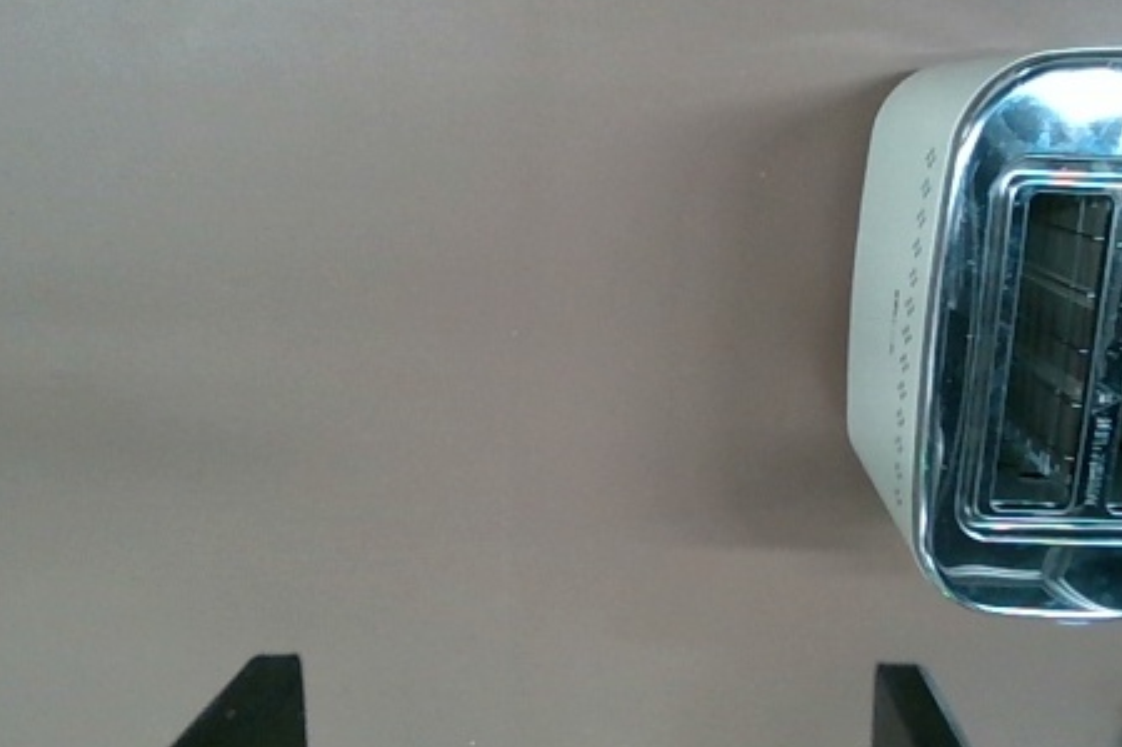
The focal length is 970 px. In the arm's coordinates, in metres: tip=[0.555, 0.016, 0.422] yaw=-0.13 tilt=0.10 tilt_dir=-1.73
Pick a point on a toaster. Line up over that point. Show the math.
Toaster: at (1080, 251)
Spot straight below the gripper: (637, 283)
Offset right in the image: about 0.191 m
Offset up in the image: about 0.039 m
Image right, in the arm's axes = (cos(yaw), sin(yaw)) = (cos(-0.13), sin(-0.13)) = (0.992, -0.130)
Image up, in the arm's axes = (-sin(yaw), cos(yaw)) = (0.130, 0.992)
Move = offset right * image right + offset up * image up = 0.191 * (0.992, -0.130) + 0.039 * (0.130, 0.992) = (0.195, 0.014) m
New position = tip + move = (0.555, 0.016) + (0.195, 0.014) = (0.750, 0.030) m
Length of the move = sqrt(0.195^2 + 0.014^2) = 0.196 m
Lined up before the move (within 0.02 m)? 0.196 >= 0.02, so no
